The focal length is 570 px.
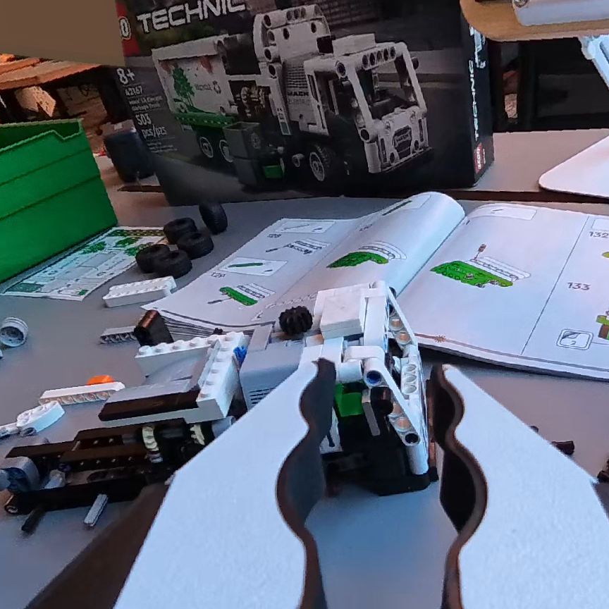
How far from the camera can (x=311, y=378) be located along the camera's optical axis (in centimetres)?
12.4

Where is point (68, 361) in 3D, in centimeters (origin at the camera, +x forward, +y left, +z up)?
(42.5, 16.1, -4.7)

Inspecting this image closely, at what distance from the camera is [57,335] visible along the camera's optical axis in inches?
18.54

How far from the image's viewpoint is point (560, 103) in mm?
1345

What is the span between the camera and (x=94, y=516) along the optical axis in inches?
10.24

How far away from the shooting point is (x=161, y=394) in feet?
0.755

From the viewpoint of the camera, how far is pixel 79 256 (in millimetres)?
632

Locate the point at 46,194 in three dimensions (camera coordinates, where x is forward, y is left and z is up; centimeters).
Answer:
(63.5, 24.3, 9.2)

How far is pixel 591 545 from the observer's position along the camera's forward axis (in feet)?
0.233

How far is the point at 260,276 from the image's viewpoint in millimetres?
456

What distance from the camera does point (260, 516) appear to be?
84 millimetres
